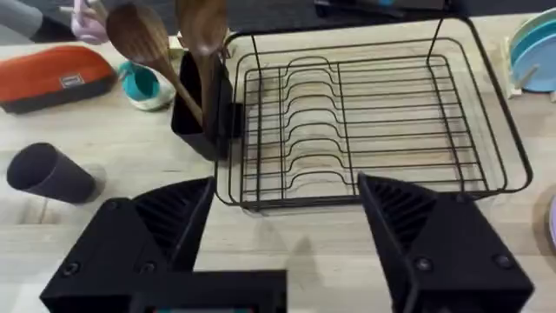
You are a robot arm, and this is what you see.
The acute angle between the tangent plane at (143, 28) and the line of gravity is 34 deg.
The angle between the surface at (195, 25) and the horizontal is 50 deg.
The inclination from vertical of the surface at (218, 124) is 7 deg.
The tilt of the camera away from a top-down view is 26 deg.
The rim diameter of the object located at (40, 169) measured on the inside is 67 millimetres.
